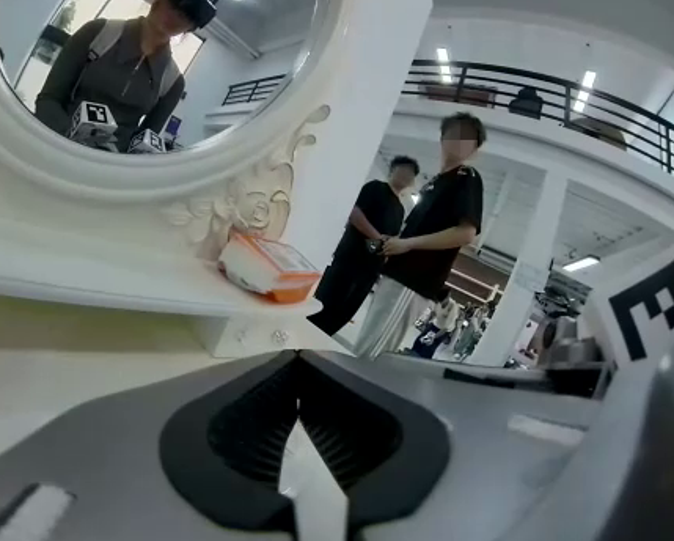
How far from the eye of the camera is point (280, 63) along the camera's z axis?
12.138 feet

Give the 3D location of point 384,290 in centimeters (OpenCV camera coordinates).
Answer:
(24.9, 10.5, 126.3)

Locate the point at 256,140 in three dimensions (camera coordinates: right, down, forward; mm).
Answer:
(-107, -179, 283)

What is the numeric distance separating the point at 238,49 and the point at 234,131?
634.3cm

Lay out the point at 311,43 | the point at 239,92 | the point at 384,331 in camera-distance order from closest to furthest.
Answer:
the point at 311,43 < the point at 384,331 < the point at 239,92

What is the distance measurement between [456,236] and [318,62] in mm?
966

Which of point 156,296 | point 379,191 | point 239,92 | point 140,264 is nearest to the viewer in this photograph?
point 156,296

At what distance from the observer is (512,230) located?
367.8cm

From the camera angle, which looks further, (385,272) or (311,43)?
(385,272)

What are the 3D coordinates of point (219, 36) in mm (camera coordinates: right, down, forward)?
(-2373, -5030, 3248)

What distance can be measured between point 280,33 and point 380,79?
16.982ft

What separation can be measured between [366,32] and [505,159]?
7.526 feet

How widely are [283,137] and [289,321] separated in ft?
0.912

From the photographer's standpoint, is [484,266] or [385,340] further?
[484,266]

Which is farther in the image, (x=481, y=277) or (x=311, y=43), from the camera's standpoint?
(x=481, y=277)

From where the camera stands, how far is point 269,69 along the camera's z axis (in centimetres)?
383.3

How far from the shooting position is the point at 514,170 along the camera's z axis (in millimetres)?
2112

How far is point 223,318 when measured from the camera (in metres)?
0.265

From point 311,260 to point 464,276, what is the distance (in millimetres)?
5244

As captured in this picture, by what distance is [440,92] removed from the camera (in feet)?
7.835

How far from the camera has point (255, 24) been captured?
10.256 ft

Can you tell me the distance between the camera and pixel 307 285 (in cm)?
36.0

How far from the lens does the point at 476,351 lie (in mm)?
1981
